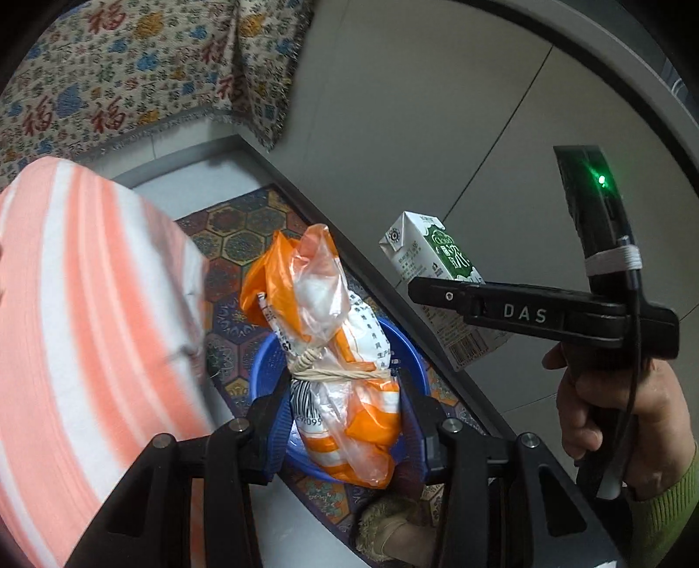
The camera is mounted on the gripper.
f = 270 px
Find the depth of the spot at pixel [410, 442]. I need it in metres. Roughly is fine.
0.08 m.
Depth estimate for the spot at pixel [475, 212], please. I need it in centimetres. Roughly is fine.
40 cm.
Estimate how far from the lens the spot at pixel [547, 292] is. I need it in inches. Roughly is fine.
4 in.
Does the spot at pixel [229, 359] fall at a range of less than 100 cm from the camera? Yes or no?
Yes.
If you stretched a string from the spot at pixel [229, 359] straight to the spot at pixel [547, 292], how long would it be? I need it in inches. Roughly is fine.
22 in.
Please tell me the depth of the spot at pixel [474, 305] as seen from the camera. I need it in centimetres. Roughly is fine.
12 cm.
